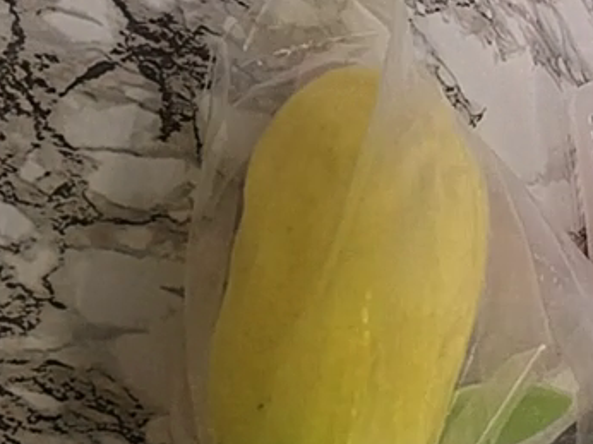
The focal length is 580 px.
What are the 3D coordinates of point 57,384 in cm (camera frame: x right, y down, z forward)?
(-5.1, 3.4, 11.2)

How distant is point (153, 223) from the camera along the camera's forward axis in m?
0.131

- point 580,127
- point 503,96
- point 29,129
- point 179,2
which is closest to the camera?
point 29,129

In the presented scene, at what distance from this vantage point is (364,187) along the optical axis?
90 millimetres

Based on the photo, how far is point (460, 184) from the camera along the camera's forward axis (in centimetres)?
9.6

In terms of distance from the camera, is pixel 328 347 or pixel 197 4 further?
pixel 197 4

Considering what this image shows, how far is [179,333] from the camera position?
0.442 ft

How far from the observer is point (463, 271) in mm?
92

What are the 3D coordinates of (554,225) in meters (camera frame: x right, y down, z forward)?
(0.146, 0.001, 0.306)

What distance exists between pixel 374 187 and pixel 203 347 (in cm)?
6.6

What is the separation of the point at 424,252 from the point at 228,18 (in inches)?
3.61

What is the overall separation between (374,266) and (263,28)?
0.093 metres

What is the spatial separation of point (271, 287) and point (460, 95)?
175 millimetres

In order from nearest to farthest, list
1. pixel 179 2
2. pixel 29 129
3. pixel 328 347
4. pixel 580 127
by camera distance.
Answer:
pixel 328 347 < pixel 29 129 < pixel 179 2 < pixel 580 127

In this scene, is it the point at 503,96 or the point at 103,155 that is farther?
the point at 503,96

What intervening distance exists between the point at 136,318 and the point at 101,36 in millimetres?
64

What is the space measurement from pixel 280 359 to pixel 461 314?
0.031 m

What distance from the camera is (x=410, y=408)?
84 mm

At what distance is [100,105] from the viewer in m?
0.122

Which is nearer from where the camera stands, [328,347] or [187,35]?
[328,347]

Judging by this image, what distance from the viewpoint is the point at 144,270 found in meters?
0.129

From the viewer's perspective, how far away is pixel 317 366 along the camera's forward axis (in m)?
0.082

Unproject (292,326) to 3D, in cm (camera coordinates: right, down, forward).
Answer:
(-0.1, 1.5, 8.5)
